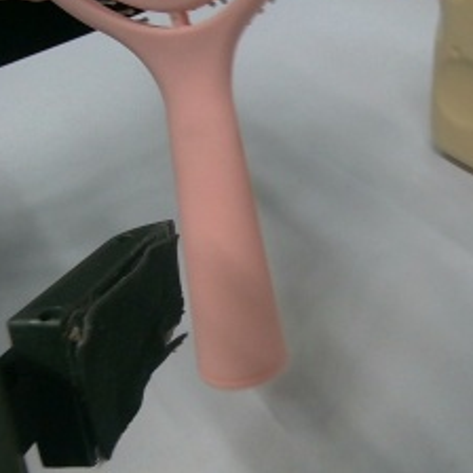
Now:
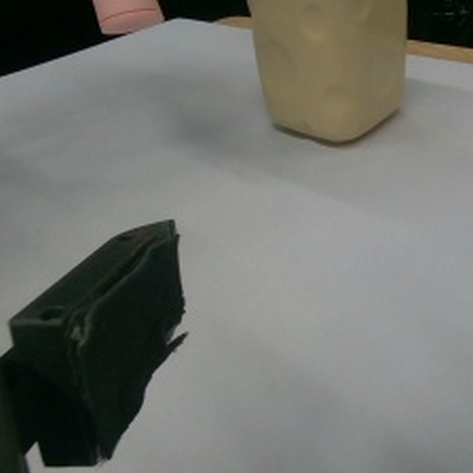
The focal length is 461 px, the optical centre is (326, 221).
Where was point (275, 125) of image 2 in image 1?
[437, 148]
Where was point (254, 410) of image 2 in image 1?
out of view
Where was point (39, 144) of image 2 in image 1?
[157, 136]
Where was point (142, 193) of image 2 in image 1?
[282, 236]
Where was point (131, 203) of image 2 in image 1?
[271, 252]
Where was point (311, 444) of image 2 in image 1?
out of view
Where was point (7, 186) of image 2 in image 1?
[128, 199]
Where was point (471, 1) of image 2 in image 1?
out of view
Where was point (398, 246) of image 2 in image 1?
out of view
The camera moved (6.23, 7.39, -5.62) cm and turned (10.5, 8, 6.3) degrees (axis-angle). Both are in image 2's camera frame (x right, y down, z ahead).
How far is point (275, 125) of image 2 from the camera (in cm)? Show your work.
Same point in image 1: (437, 148)
Lens distortion: small
With the camera's turn undone = (437, 148) rotated by (-10.5, -8, -6.3) degrees = (366, 226)
Shift in y = 226 − 125 = 101 px
Pixels from centre = 226 − 221 = 5 px
Depth = (focal length × move down − pixels from centre × move ahead) / shift = (461 × 7.39 − 5 × (-5.62)) / 101 = (3406.79 − (-28.1)) / 101 = 3434.89 / 101 = 34.0 cm
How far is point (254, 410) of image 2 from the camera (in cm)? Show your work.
Same point in image 1: out of view, so can't triangulate
Depth ≈ 16.6 cm
